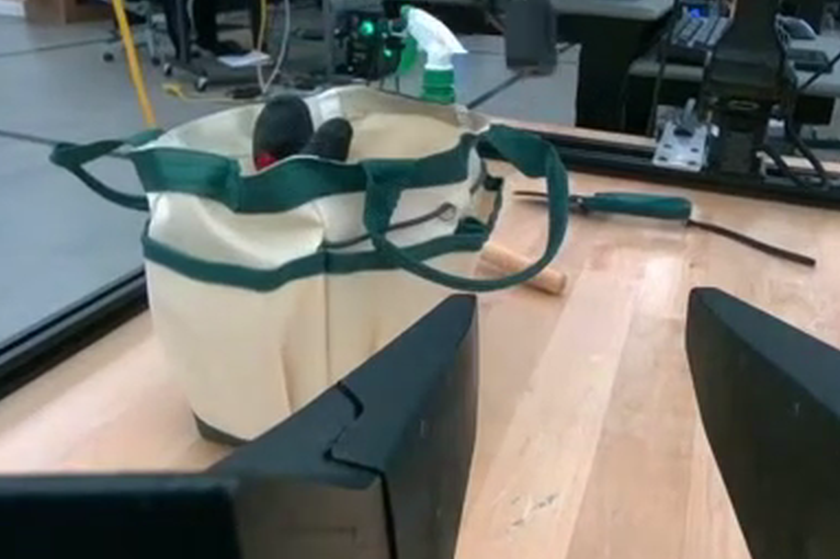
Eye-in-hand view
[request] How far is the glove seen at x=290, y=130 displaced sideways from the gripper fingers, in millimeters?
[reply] left: 129 mm
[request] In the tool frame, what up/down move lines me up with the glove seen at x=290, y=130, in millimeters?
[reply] down: 43 mm
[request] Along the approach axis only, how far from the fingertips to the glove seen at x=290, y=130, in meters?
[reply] around 0.269 m
